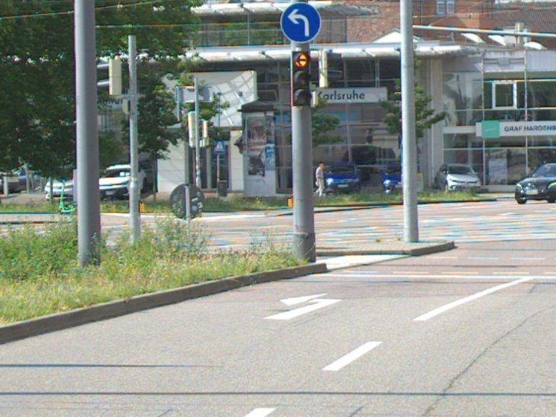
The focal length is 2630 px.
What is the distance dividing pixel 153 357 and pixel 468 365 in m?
2.32

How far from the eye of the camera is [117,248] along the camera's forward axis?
3281 centimetres

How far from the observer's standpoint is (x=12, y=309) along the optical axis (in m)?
22.8

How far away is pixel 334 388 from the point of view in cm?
1722

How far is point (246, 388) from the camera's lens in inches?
676

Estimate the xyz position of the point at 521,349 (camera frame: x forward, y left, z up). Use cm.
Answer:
(2104, -195, -112)

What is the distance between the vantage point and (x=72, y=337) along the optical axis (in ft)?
71.6

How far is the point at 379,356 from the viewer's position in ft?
64.4

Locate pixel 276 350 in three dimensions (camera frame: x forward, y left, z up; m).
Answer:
(20.41, 0.01, -1.09)

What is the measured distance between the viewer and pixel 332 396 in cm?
1665

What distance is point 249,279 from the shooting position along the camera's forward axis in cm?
3072

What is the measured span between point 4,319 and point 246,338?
2.01 m

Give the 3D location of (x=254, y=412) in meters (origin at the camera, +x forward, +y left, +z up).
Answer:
(15.67, 0.14, -1.21)

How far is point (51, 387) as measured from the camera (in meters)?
17.2

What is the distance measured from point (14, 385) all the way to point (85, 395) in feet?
2.47
